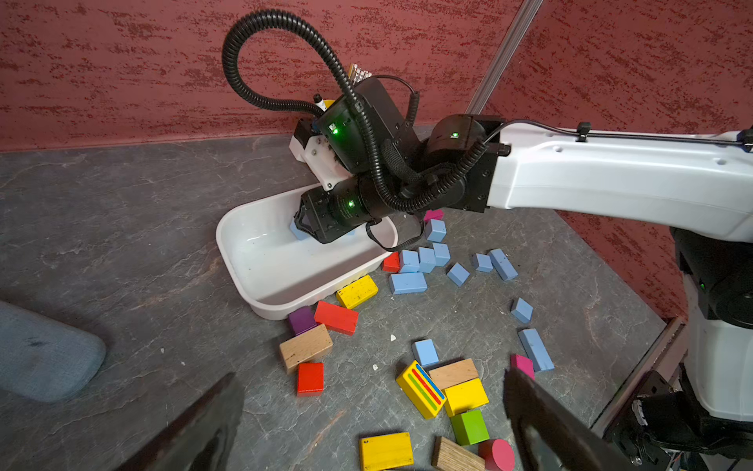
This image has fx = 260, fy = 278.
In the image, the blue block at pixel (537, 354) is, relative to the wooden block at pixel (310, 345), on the right.
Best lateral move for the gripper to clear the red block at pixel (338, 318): right.
